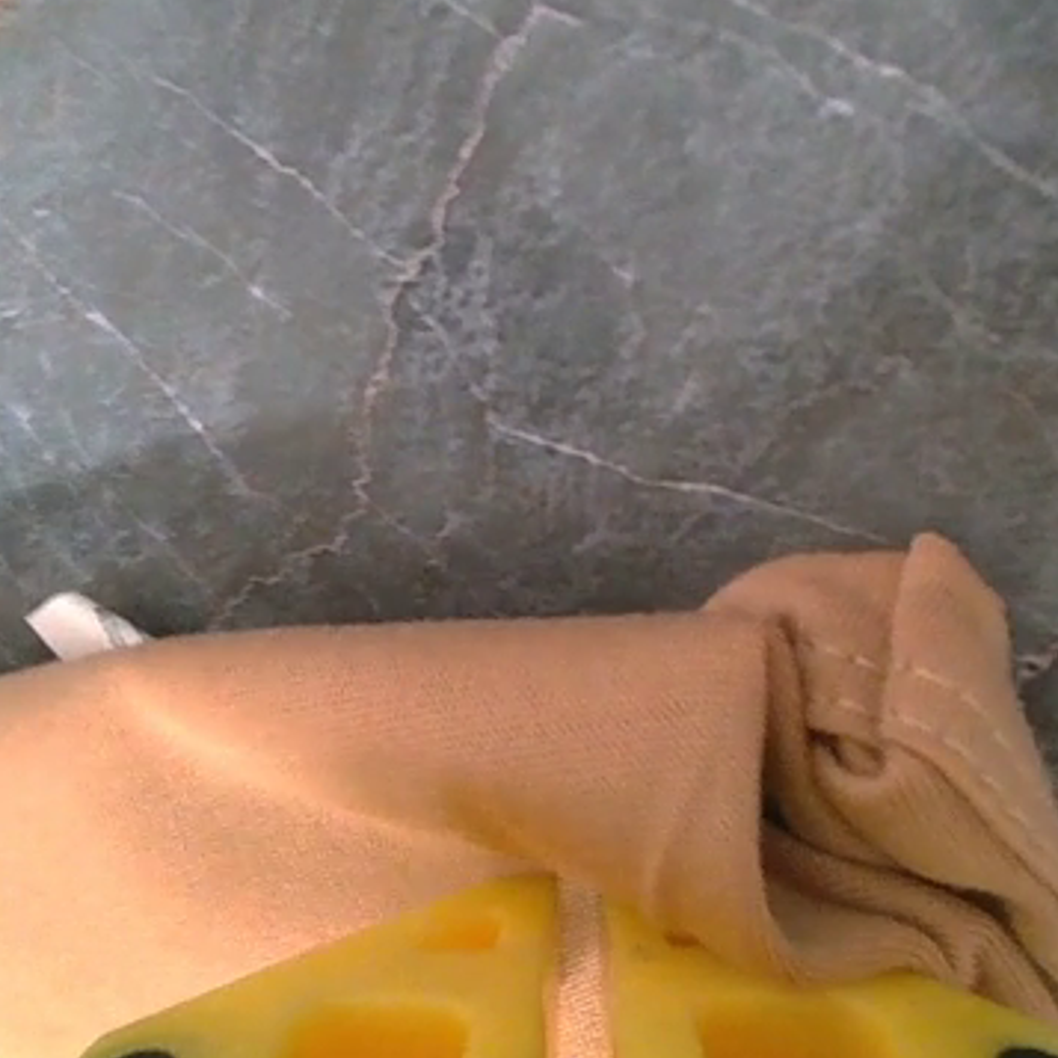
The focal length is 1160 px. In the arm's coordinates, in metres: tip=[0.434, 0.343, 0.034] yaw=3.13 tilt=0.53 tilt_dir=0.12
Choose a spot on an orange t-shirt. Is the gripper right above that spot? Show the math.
Orange t-shirt: pixel (363, 769)
Spot straight below the gripper: (642, 840)
Offset right in the image ≈ -0.018 m
Offset up in the image ≈ 0.012 m
Image right, in the arm's axes = (cos(yaw), sin(yaw)) = (cos(3.13), sin(3.13)) = (-1.000, 0.012)
Image up, in the arm's axes = (-sin(yaw), cos(yaw)) = (-0.012, -1.000)
Move = offset right × image right + offset up × image up = -0.018 × (-1.000, 0.012) + 0.012 × (-0.012, -1.000) = (0.018, -0.012) m
New position = tip + move = (0.434, 0.343) + (0.018, -0.012) = (0.452, 0.331) m
Length of the move = √(0.018² + (-0.012)²) = 0.022 m
Lined up (within 0.02 m)? 0.022 ≥ 0.02, so no
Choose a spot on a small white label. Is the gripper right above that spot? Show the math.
Small white label: pixel (78, 632)
Spot straight below the gripper: (642, 840)
Offset right in the image ≈ -0.065 m
Offset up in the image ≈ 0.002 m
Image right, in the arm's axes = (cos(yaw), sin(yaw)) = (cos(3.13), sin(3.13)) = (-1.000, 0.012)
Image up, in the arm's axes = (-sin(yaw), cos(yaw)) = (-0.012, -1.000)
Move = offset right × image right + offset up × image up = -0.065 × (-1.000, 0.012) + 0.002 × (-0.012, -1.000) = (0.065, -0.003) m
New position = tip + move = (0.434, 0.343) + (0.065, -0.003) = (0.499, 0.340) m
Length of the move = √(0.065² + (-0.003)²) = 0.065 m
Lined up (within 0.02 m)? 0.065 ≥ 0.02, so no
